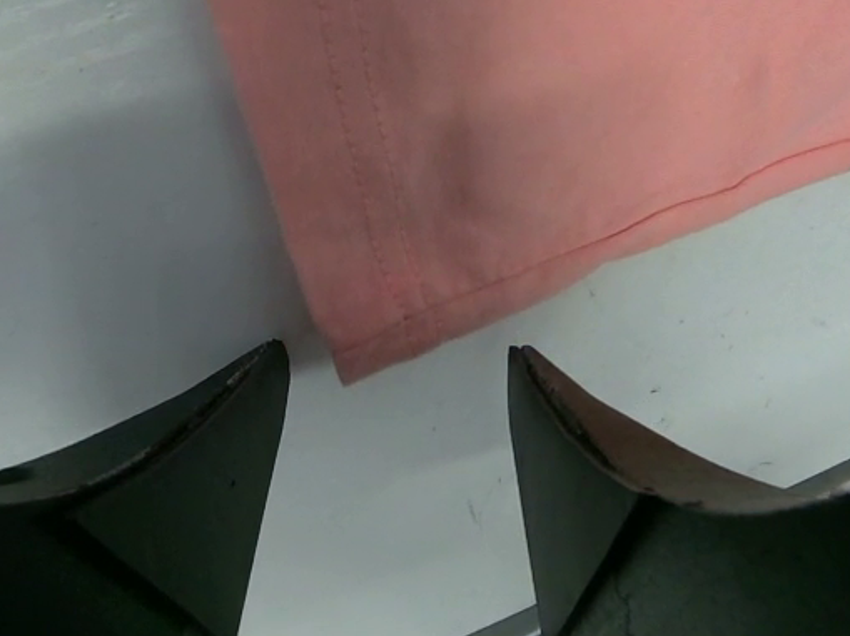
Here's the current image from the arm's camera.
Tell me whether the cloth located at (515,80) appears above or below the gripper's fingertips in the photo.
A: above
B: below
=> A
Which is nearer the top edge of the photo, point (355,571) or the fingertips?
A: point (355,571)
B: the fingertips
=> B
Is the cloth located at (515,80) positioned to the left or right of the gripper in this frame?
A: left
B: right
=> B
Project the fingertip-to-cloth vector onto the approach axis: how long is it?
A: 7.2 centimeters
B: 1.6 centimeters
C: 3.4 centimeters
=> C
